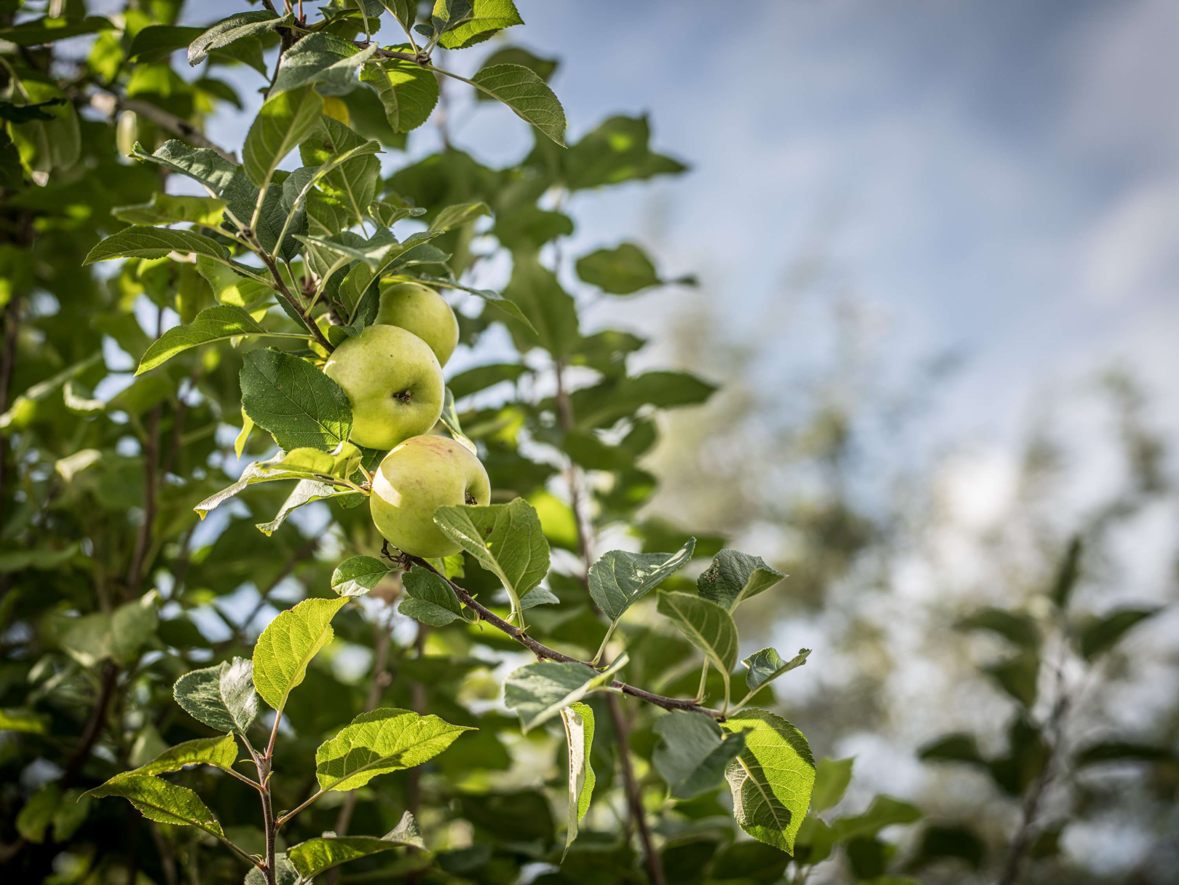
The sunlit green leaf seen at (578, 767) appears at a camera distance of 46 cm.
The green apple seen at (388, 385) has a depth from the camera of 51 cm.
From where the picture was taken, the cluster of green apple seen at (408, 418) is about 53 cm away.
